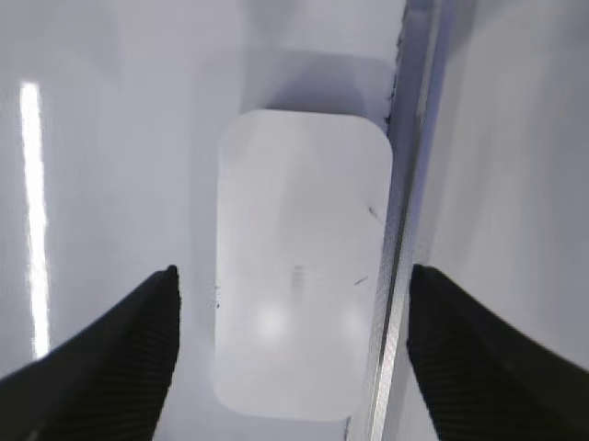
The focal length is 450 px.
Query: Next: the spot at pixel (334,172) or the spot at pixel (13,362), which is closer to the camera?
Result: The spot at pixel (334,172).
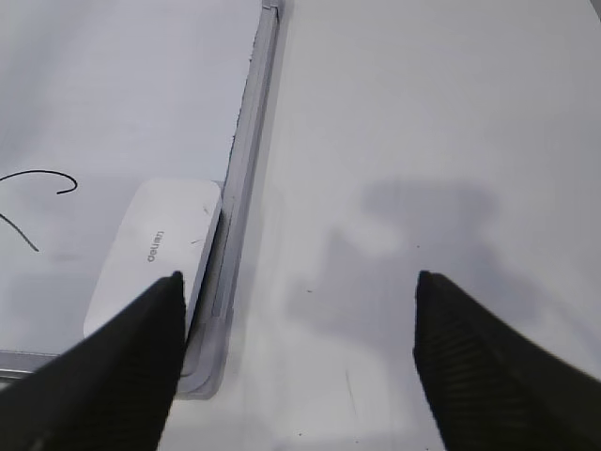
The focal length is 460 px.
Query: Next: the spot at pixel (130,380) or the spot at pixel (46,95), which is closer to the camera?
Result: The spot at pixel (130,380).
